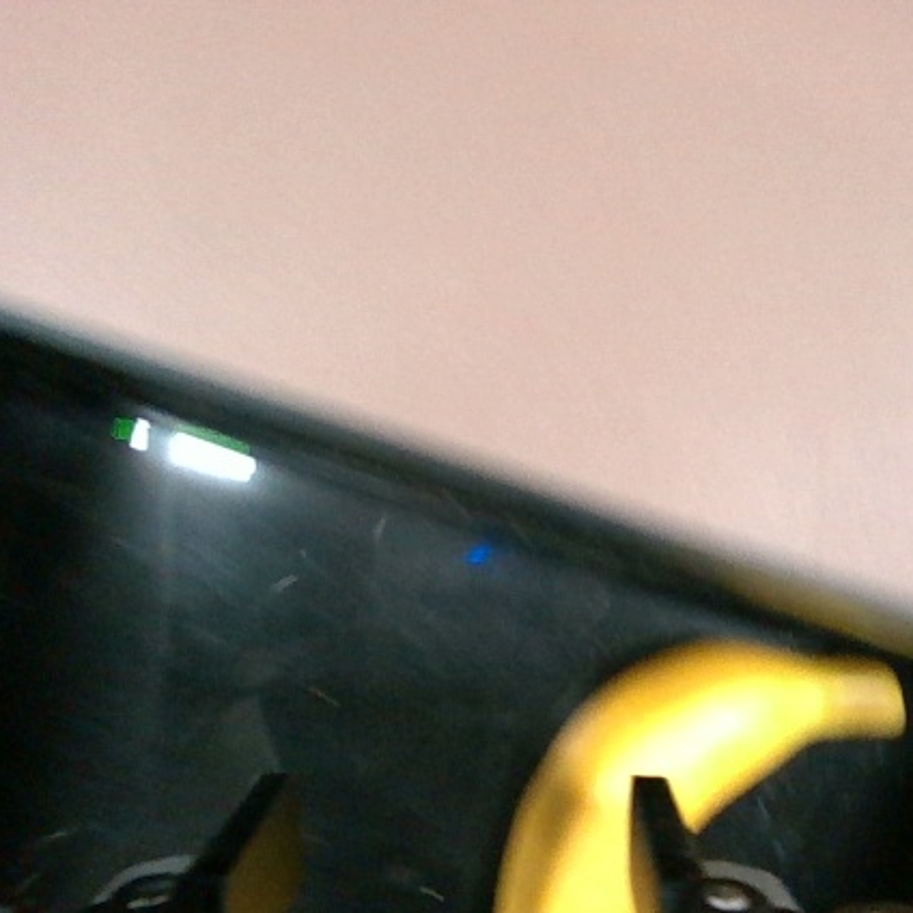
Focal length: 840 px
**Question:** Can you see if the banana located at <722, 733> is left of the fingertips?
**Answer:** no

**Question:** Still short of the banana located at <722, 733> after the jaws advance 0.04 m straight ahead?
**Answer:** yes

